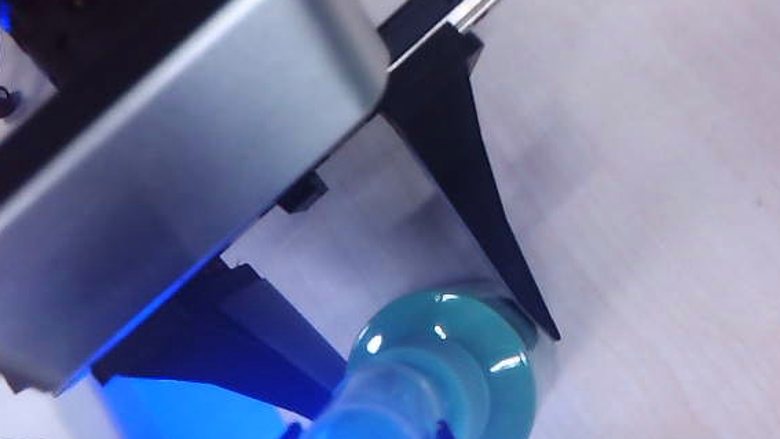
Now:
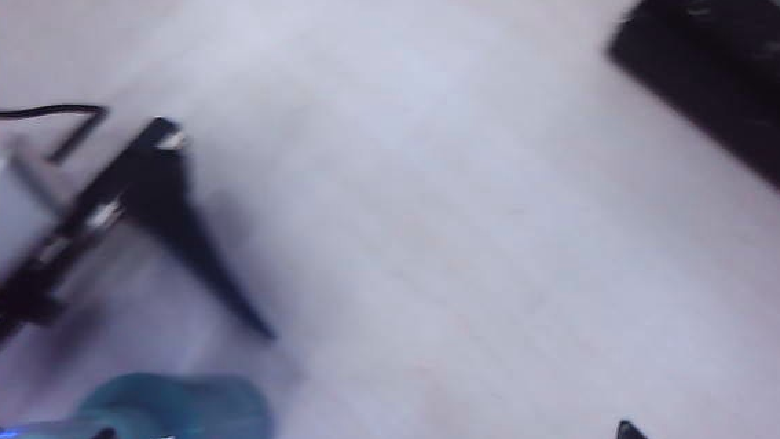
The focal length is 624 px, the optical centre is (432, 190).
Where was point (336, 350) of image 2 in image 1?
[655, 285]
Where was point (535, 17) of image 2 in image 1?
out of view
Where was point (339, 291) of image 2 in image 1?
[671, 208]
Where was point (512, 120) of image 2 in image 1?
out of view
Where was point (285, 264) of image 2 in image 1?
[599, 159]
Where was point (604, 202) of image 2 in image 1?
out of view
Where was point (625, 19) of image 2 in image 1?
out of view
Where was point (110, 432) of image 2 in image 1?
on the gripper
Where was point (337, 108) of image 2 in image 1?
out of view
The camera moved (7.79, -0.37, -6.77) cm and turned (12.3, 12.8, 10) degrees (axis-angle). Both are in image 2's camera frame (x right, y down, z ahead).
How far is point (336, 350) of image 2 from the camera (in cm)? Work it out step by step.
In image 1: (655, 285)
Lens distortion: small
With the camera's turn undone = (655, 285) rotated by (-12.3, -12.8, -10) degrees = (539, 390)
Disparity in x = 539 − 336 = 203 px
Pixels from centre = 539 − 432 = 107 px
Depth = (focal length × move right − pixels from centre × move ahead) / disparity = (624 × 7.79 − 107 × (-6.77)) / 203 = (4860.96 − (-724.39)) / 203 = 5585.35 / 203 = 27.5 cm
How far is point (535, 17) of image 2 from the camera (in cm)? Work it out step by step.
In image 1: out of view, so can't triangulate
Depth ≈ 31.4 cm
